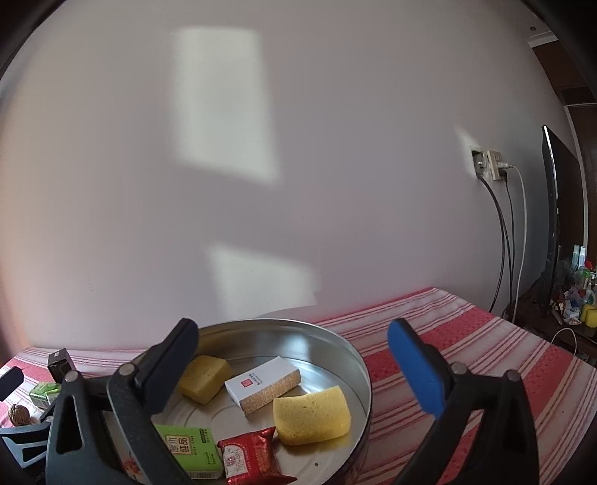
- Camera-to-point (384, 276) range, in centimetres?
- 40.8 cm
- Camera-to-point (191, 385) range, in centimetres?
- 22.2 cm
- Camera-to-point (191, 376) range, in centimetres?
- 23.6 cm
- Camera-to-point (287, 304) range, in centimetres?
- 38.8 cm
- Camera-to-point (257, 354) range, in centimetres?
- 29.1 cm
